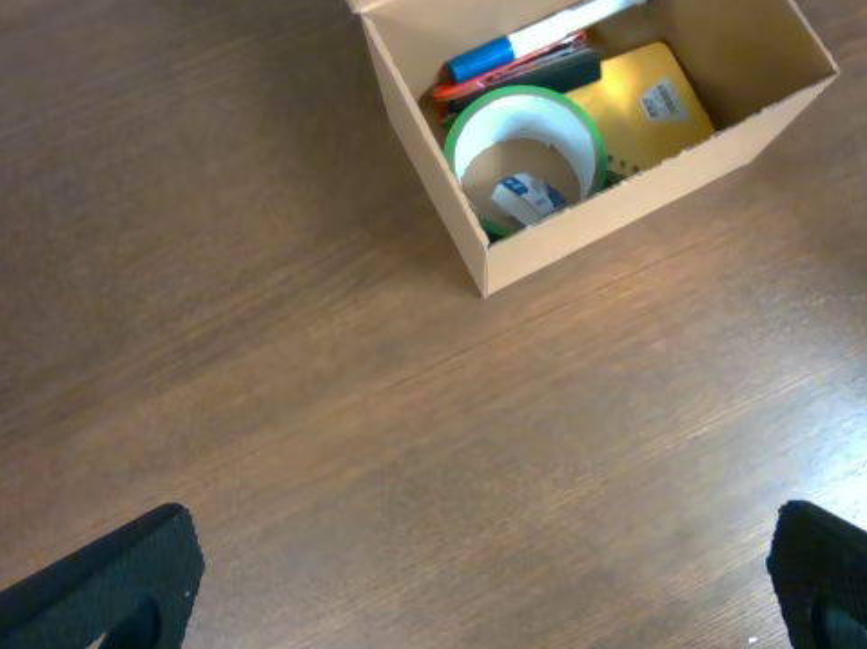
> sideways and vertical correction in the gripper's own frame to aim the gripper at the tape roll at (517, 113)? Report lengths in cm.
The sideways and vertical offset from the gripper's axis to the tape roll at (517, 113) is 1.5 cm right and 3.2 cm up.
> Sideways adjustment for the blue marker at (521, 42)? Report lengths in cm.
Close to 1.7 cm right.
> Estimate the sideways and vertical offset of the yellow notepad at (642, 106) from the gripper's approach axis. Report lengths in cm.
The gripper should go 9.2 cm right and 3.4 cm up.
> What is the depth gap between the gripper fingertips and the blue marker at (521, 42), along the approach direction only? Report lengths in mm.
Estimated 316 mm.
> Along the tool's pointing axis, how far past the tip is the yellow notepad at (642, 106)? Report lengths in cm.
Approx. 31.2 cm.
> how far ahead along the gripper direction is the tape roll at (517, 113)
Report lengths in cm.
29.3 cm forward.
